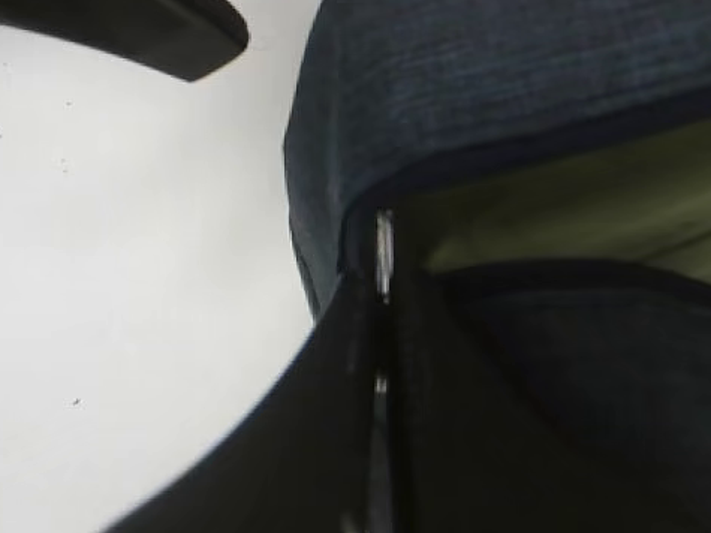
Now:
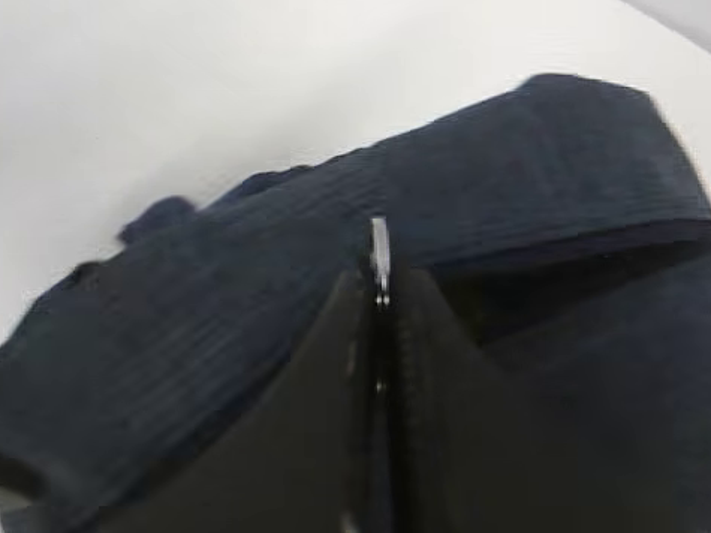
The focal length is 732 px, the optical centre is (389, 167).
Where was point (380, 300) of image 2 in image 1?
on the gripper
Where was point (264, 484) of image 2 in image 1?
on the gripper
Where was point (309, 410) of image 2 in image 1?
on the gripper
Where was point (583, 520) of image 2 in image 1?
on the gripper
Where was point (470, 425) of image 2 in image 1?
on the gripper
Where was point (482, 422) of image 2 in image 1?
on the gripper
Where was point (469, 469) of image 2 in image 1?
on the gripper
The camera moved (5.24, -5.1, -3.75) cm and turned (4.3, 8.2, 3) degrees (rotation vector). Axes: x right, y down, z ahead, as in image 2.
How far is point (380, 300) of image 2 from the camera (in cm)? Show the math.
In image 1: it moves with the camera, so can't triangulate
Depth by eye ≈ 10.9 cm
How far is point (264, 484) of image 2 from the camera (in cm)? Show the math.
In image 1: it moves with the camera, so can't triangulate
Depth by eye ≈ 6.5 cm
